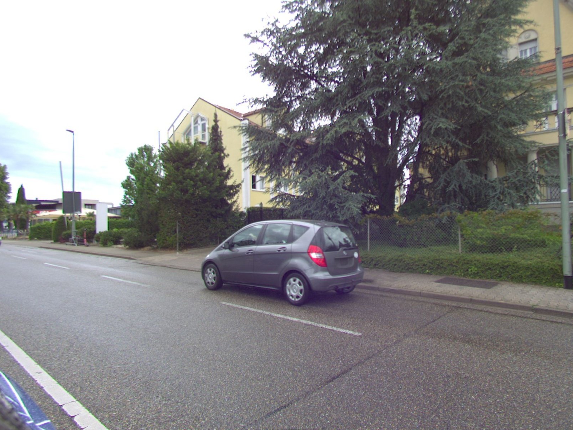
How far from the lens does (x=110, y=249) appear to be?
22974 millimetres

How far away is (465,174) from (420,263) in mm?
4151

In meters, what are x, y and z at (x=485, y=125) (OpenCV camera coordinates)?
(6.34, -2.77, 11.15)

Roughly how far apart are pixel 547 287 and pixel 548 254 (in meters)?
1.57

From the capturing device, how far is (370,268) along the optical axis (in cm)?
599

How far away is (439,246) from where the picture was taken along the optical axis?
1215 cm

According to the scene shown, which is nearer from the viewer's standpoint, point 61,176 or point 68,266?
point 68,266

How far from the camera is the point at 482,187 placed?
44.3 feet

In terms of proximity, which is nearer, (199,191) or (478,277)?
(478,277)

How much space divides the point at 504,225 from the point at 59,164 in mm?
34538

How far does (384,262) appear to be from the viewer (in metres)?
6.32

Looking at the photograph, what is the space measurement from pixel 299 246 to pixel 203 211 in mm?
13847

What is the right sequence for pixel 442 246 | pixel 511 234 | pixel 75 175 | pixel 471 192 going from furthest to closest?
pixel 75 175 > pixel 471 192 > pixel 442 246 > pixel 511 234

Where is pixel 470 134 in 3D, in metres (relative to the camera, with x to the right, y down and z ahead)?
(6.21, -2.63, 11.82)

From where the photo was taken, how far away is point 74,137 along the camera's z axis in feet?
95.5

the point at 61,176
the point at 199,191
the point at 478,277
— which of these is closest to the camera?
the point at 478,277

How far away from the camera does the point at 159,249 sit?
19.8 m

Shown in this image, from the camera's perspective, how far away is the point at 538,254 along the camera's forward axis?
28.6 ft

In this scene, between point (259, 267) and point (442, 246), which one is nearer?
point (259, 267)

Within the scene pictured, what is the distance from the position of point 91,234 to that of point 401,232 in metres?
23.4

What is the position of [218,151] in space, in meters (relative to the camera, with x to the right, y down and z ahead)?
(-4.20, -3.85, 22.51)

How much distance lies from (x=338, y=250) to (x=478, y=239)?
5.52 meters

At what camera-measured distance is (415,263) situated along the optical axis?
979 cm
